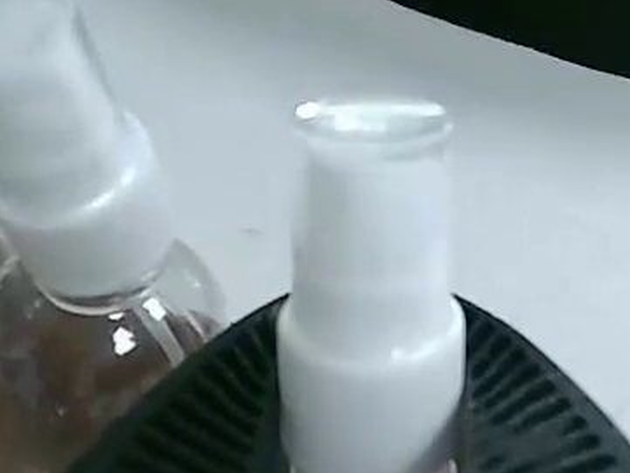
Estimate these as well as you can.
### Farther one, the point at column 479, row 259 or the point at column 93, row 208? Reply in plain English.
Comparing the point at column 93, row 208 and the point at column 479, row 259, the more distant object is the point at column 479, row 259.

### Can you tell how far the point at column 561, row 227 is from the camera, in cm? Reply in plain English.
The range from the camera to the point at column 561, row 227 is 31.0 cm.

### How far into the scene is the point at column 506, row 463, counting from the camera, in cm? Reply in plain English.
Along the camera's viewing axis, the point at column 506, row 463 is 9.2 cm out.

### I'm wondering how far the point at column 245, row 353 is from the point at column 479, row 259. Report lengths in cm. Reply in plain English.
The Euclidean distance from the point at column 479, row 259 to the point at column 245, row 353 measures 18.7 cm.

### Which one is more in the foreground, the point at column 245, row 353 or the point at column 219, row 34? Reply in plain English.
Of the point at column 245, row 353 and the point at column 219, row 34, the one in front from the camera's view is the point at column 245, row 353.

